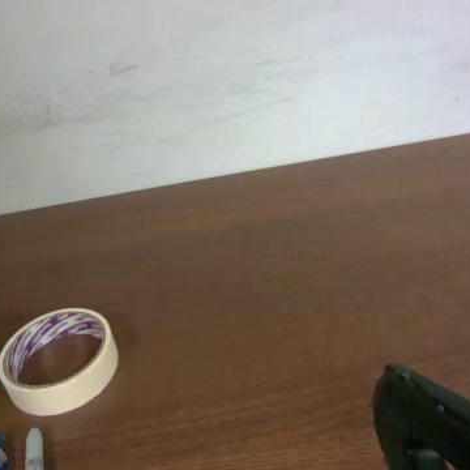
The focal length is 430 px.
the whitish tape roll at [51, 398] camera range: 0.298 m
the whitish tape roll at [51, 398] width: 0.084 m
